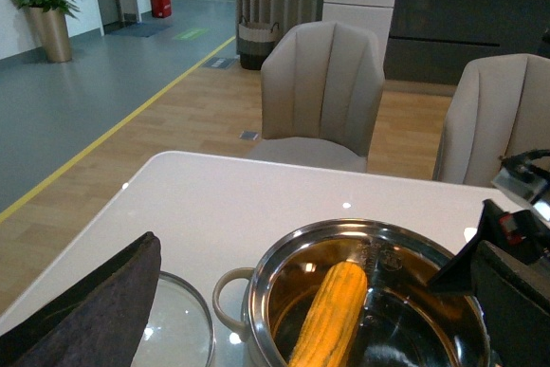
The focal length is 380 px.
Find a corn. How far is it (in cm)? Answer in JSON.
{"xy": [317, 362], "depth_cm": 34.0}
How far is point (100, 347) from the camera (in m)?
0.074
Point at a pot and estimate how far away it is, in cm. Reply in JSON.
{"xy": [420, 339], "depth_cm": 41.9}
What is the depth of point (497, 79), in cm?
109.5
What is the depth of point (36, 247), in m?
1.647
